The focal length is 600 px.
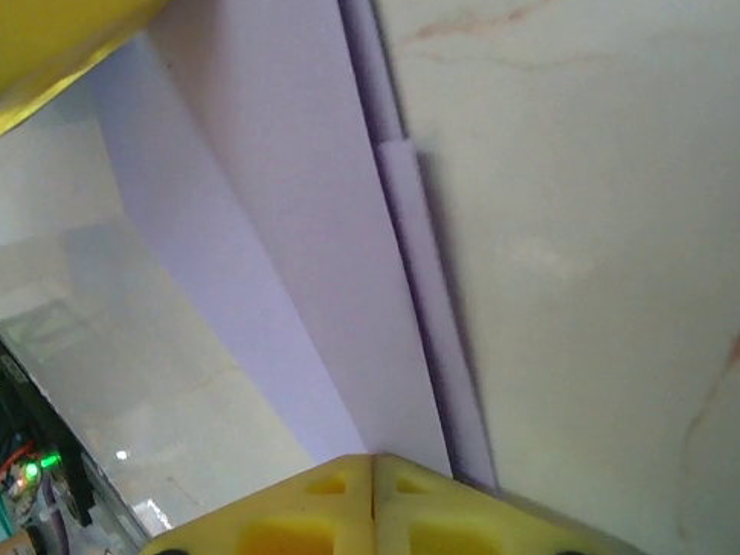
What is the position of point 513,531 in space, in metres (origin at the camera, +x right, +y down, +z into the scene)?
(0.016, 0.029, 0.069)

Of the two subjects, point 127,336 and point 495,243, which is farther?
point 127,336

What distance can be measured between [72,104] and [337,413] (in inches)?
4.30

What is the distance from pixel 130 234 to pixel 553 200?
0.404 ft

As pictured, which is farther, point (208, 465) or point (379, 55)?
point (208, 465)

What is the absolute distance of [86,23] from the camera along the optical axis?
0.248ft

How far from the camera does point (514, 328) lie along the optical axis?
0.070 meters

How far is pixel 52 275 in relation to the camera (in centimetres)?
23.5

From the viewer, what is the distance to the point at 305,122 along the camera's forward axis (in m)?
0.085

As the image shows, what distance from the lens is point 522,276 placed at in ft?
0.219

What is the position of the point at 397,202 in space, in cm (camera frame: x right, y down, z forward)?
(0.4, -1.0, 7.7)

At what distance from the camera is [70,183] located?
17.6 cm

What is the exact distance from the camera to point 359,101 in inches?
2.99

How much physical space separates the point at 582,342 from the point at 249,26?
6.4cm

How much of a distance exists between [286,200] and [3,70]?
41mm

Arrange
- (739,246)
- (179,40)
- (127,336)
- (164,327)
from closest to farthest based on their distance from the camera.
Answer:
(739,246) < (179,40) < (164,327) < (127,336)

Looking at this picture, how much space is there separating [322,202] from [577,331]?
4.2cm

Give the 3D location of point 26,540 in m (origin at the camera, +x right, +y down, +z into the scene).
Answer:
(-0.417, 0.320, 0.721)

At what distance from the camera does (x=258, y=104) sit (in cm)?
9.2

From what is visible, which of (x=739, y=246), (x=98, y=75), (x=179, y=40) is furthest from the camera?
(x=98, y=75)

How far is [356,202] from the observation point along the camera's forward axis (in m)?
0.083

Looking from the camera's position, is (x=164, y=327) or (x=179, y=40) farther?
(x=164, y=327)
